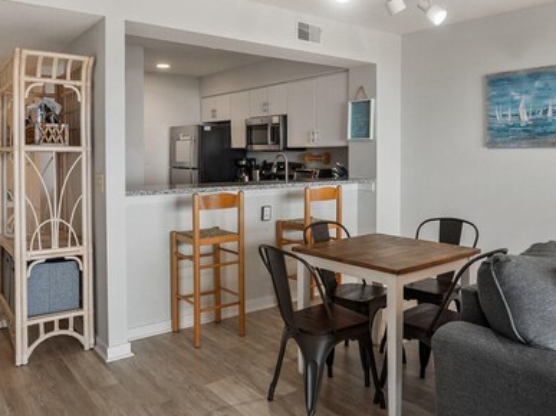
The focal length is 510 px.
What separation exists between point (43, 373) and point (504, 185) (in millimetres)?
3617

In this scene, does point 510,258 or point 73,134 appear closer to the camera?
point 510,258

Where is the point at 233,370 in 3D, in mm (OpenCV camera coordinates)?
(-265, 964, 3077)

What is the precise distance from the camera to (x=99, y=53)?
10.5 ft

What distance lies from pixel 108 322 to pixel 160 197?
0.93 meters

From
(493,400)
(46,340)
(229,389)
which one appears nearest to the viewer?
(493,400)

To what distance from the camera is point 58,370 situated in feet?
10.1

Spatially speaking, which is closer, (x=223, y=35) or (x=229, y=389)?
(x=229, y=389)

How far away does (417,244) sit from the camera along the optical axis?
305 centimetres

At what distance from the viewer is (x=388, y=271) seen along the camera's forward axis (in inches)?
95.9

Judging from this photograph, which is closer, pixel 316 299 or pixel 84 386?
pixel 84 386

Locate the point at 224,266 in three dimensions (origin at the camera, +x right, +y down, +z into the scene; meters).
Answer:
(-0.41, 0.44, 3.92)

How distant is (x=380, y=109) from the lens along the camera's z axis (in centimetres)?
472

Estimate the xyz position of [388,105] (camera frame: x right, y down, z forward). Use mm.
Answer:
(1048, -976, 4787)

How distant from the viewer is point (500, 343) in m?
1.64

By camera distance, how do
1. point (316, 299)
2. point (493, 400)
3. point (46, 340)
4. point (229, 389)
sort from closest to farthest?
point (493, 400) → point (229, 389) → point (46, 340) → point (316, 299)

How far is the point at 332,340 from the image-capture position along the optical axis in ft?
8.06

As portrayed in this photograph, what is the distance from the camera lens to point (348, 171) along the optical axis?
5.13m

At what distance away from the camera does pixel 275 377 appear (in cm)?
267

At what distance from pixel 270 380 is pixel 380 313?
832mm

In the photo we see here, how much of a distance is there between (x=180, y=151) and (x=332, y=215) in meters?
2.57

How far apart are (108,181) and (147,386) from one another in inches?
49.6

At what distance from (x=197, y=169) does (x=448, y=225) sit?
11.0 feet
